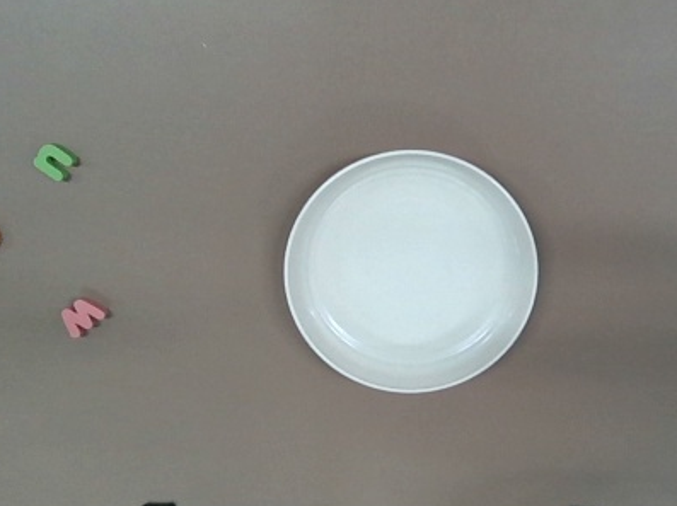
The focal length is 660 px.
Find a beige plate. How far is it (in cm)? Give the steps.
Location: (413, 271)
Edges: (283, 271), (538, 271)
Size in pixels = 538 - 283 = 255 px
Physical size ≈ 19.9 cm
Depth = focal length · physical size / size in pixels = 660 · 19.9 / 255 = 51.5 cm
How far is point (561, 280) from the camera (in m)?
0.546
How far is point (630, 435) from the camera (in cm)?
59.2
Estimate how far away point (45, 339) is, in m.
0.550
